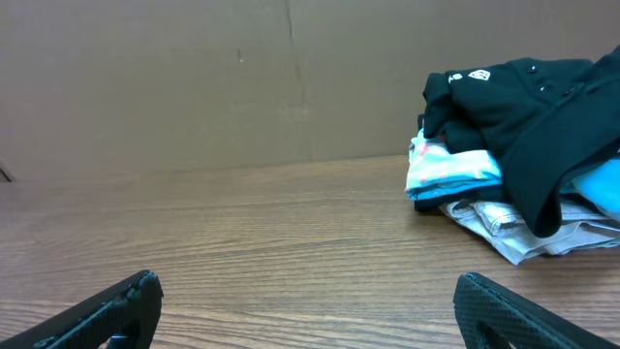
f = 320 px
Q: Relative move from jaws to the black garment at pixel (537, 112), in centimeters? A rough figure will do.
A: right by 22, up by 0 and forward by 22
